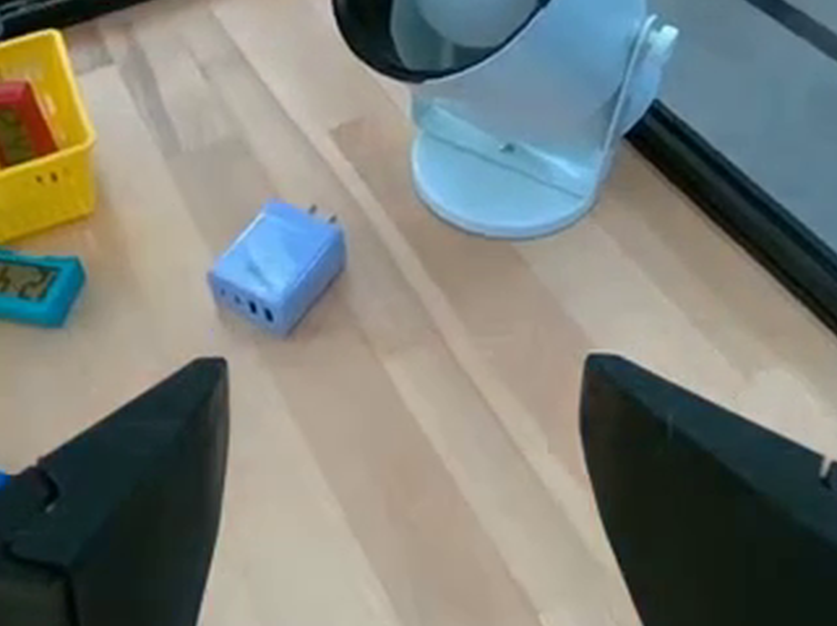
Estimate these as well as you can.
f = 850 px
which way does the teal clock located at column 14, row 283 need to move to get to the lavender adapter located at column 280, row 267? left or right?
a. left b. right
Answer:
b. right
Is the lavender adapter located at column 280, row 267 less broad than 4 inches?
a. Yes b. No
Answer:
a. Yes
